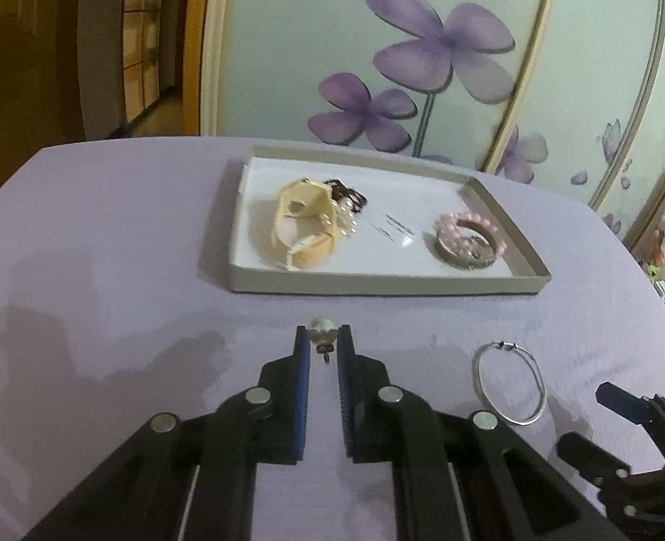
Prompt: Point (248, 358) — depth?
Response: ~17.6 cm

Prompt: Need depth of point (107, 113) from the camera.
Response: ~155.8 cm

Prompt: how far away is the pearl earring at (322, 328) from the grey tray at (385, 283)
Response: ~10.3 cm

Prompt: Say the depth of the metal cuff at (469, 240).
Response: ~29.8 cm

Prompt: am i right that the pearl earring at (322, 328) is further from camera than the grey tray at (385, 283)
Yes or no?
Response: No

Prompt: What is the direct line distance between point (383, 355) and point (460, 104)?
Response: ~77.0 cm

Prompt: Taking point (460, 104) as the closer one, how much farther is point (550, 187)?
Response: ~29.0 cm

